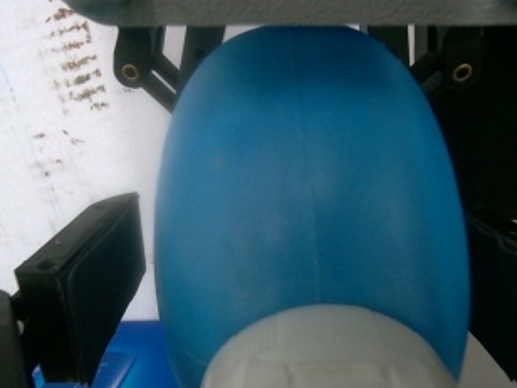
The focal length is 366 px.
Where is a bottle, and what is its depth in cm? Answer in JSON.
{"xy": [312, 187], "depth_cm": 6.3}
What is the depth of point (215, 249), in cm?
6.4
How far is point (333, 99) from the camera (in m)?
0.065
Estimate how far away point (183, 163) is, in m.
0.069
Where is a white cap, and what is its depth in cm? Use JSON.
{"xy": [329, 356], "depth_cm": 5.2}
